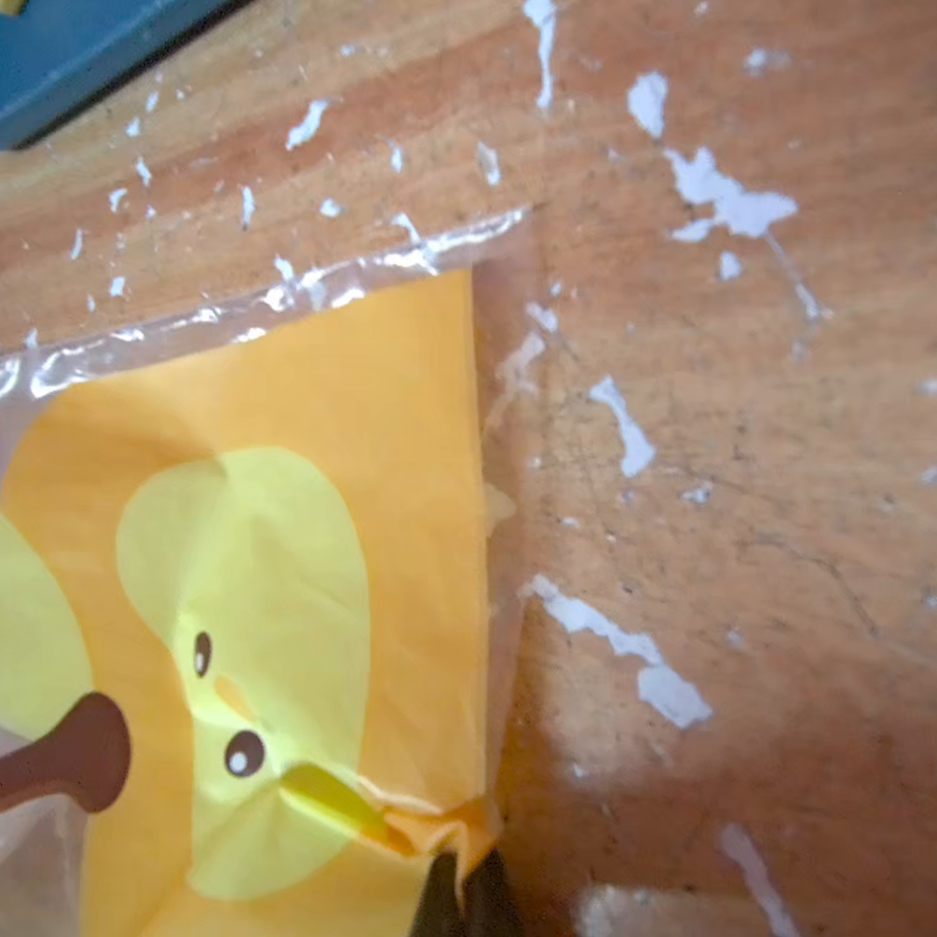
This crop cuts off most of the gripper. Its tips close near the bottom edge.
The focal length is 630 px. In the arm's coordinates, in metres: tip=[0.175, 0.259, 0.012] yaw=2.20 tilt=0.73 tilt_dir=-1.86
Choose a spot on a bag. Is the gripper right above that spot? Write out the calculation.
Bag: pixel (270, 584)
Where the gripper would land: (486, 876)
Error right in the picture ~ -0.038 m
Error up in the picture ~ 0.043 m
Picture right, in the arm's axes = (cos(yaw), sin(yaw)) = (cos(2.20), sin(2.20)) = (-0.589, 0.808)
Picture up, in the arm's axes = (-sin(yaw), cos(yaw)) = (-0.808, -0.589)
Move = error right * picture right + error up * picture up = -0.038 * (-0.589, 0.808) + 0.043 * (-0.808, -0.589) = (-0.012, -0.056) m
Target = tip + move = (0.175, 0.259) + (-0.012, -0.056) = (0.163, 0.203) m
Length of the move = sqrt((-0.012)**2 + (-0.056)**2) = 0.057 m
Lined up (within 0.02 m)? 0.057 >= 0.02, so no
